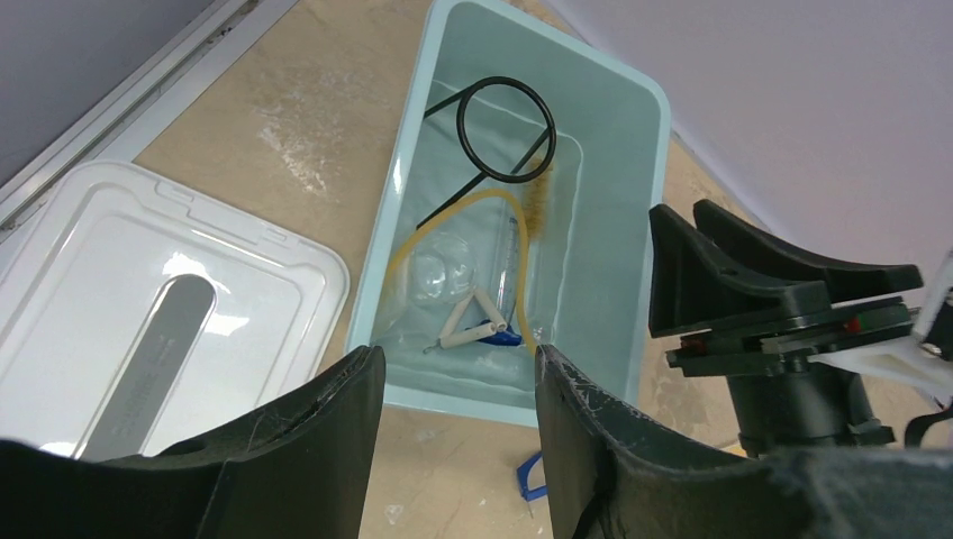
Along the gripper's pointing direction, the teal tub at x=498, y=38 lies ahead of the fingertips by thirty centimetres.
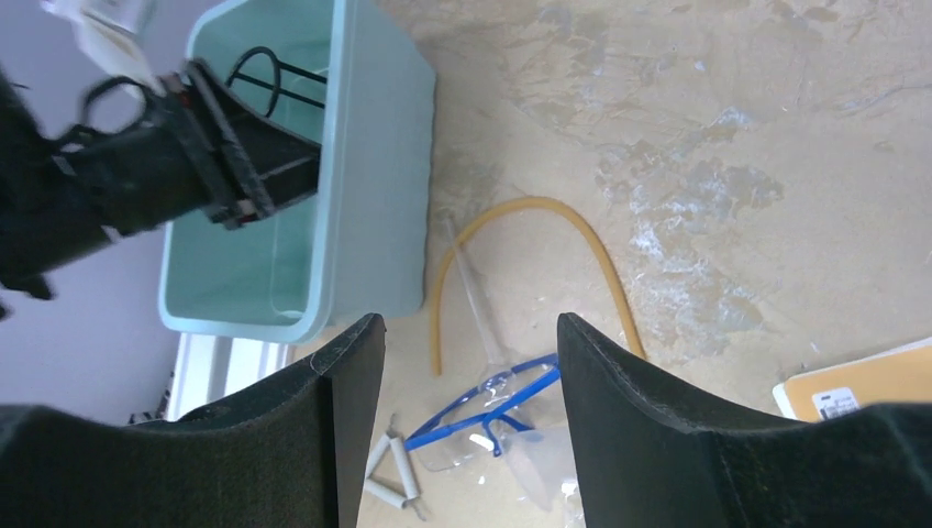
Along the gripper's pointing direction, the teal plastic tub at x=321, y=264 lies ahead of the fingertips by twelve centimetres.
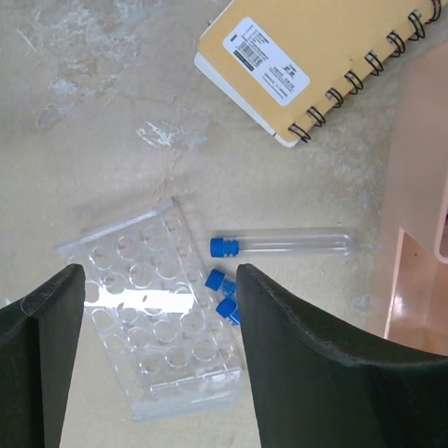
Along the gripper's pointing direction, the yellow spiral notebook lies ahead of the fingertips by thirteen centimetres.
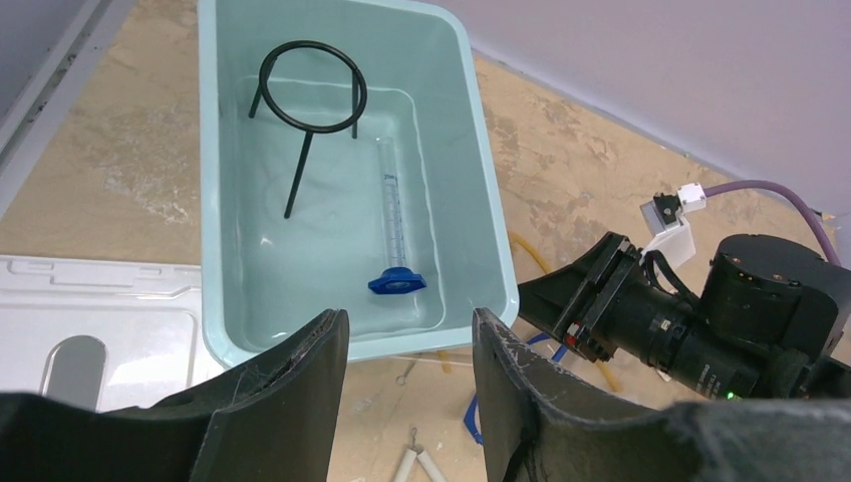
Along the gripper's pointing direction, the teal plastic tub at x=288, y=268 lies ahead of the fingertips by eighteen centimetres.
